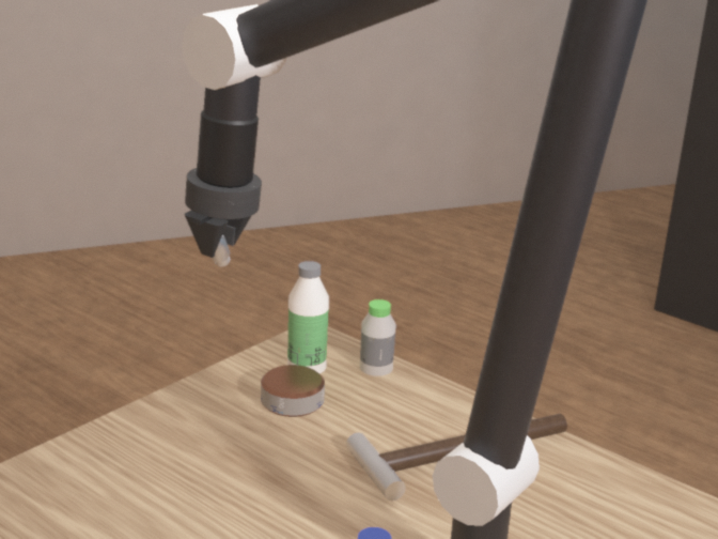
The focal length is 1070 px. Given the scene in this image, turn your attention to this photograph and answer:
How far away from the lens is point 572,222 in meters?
0.889

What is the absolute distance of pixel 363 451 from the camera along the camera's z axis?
4.254ft

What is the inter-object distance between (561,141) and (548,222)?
7.1 centimetres

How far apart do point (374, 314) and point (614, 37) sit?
73.6 cm

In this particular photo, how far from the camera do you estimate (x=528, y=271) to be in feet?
2.997

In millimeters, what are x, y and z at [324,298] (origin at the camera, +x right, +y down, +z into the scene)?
(-48, 40, 1474)

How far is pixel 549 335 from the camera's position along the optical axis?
948 mm

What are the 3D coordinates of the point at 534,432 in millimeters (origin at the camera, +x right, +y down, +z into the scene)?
(224, 207, 1367)

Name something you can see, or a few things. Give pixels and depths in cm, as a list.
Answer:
- can (292, 390): 139.9 cm
- bottle (308, 319): 147.1 cm
- hammer (425, 453): 130.5 cm

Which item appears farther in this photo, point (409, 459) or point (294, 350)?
point (294, 350)

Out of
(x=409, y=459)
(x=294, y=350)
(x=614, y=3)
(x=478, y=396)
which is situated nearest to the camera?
(x=614, y=3)

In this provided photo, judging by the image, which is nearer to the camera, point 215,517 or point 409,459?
point 215,517

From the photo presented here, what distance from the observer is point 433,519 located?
1.221 m

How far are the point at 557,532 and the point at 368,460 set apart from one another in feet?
0.770

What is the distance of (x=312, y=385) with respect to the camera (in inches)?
55.66

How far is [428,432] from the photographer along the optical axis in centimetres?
138.7

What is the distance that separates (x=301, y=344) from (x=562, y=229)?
66.1cm

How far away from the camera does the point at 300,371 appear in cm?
144.6
